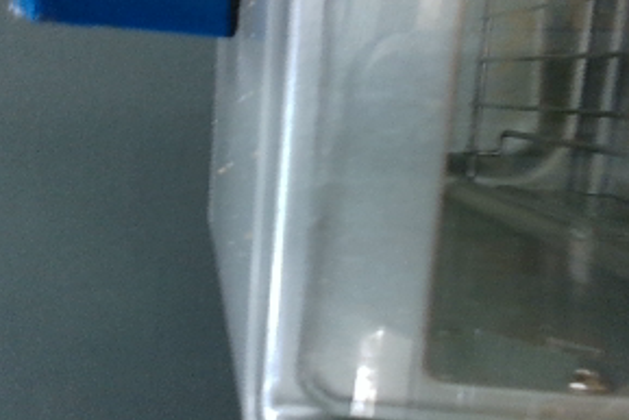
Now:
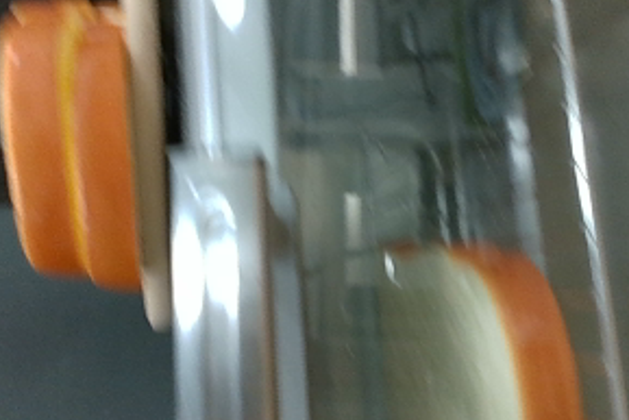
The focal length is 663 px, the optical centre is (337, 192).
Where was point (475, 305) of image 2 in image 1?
out of view
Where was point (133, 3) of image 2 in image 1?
out of view
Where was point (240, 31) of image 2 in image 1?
out of view
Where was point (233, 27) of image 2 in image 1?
out of view
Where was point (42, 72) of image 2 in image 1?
out of view
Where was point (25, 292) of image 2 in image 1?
out of view
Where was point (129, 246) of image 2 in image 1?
out of view
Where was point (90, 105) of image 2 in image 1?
out of view
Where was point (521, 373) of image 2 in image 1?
out of view
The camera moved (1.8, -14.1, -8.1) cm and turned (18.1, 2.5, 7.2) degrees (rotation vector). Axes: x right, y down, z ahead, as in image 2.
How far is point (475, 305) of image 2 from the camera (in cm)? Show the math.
In image 1: out of view, so can't triangulate
Estimated depth ≈ 22.5 cm
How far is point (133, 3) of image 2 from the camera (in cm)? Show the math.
In image 1: out of view, so can't triangulate
Estimated depth ≈ 24.6 cm
